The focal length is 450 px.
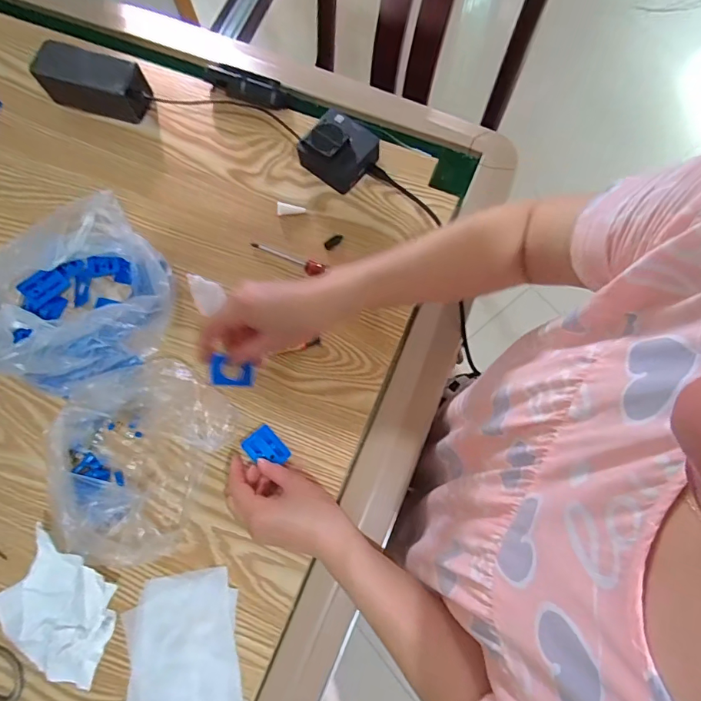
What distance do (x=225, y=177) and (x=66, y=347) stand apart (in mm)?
279

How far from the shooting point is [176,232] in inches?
22.03

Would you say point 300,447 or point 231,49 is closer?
point 300,447

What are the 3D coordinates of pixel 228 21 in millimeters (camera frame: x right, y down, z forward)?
(-489, -1318, 1883)

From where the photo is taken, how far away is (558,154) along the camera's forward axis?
1.945 meters

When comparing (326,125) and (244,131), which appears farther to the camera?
(244,131)

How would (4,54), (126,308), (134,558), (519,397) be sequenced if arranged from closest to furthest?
1. (519,397)
2. (134,558)
3. (126,308)
4. (4,54)

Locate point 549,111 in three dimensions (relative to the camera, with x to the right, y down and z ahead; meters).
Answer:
(0.782, -0.932, 1.798)

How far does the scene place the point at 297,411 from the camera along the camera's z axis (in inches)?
19.13

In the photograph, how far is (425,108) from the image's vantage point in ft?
1.977

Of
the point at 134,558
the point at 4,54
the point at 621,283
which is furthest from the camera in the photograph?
the point at 4,54

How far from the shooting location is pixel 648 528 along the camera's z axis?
0.715 ft

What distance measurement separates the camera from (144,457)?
47.4 centimetres

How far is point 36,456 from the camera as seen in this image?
484 millimetres

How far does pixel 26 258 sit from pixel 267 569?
1.354 ft

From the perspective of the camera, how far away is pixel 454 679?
33.8cm

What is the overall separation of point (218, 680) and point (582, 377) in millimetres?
425

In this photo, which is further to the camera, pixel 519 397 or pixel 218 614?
pixel 218 614

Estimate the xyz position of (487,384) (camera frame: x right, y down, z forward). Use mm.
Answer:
(134, 34, 431)

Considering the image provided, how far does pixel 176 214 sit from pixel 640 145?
2029mm

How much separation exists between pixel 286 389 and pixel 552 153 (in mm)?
1933

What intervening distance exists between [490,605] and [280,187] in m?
0.502

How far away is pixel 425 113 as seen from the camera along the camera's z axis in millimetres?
602
